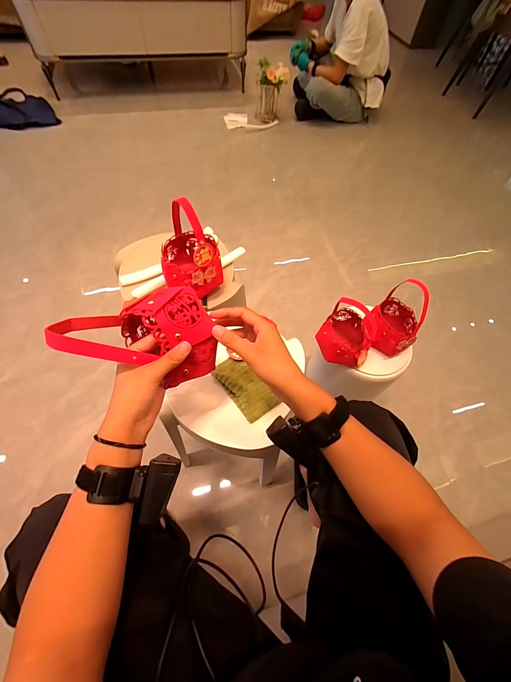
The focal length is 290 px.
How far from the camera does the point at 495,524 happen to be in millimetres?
915

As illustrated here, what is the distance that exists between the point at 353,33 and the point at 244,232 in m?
1.223

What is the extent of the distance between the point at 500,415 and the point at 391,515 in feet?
3.301

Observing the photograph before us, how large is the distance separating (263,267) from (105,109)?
1.643 metres

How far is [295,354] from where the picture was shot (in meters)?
0.575

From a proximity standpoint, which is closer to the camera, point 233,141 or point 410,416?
point 410,416

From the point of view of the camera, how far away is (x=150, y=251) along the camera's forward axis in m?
0.676

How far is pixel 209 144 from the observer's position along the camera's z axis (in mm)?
1713

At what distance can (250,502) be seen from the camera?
2.724 ft

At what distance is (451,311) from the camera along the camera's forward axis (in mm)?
1138

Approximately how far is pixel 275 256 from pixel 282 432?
104.8 cm

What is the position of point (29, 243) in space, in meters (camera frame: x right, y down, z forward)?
(-0.929, -0.401, 1.234)

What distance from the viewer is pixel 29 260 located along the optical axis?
1197 mm

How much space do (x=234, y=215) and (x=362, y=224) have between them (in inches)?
25.38

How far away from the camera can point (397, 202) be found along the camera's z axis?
1571 mm

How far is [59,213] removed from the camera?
1.374m

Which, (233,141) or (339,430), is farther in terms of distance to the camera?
(233,141)

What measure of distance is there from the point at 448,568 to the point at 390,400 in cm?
79.0

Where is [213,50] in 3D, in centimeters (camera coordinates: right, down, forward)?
(-25.1, -175.5, 182.1)

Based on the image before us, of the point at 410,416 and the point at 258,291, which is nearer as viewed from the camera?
the point at 410,416

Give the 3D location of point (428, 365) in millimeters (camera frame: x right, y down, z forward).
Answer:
(613, 86, 1013)

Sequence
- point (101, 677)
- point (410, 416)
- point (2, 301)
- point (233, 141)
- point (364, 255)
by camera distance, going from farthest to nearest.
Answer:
point (233, 141) → point (364, 255) → point (2, 301) → point (410, 416) → point (101, 677)

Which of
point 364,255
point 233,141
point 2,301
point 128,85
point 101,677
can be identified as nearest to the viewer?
point 101,677
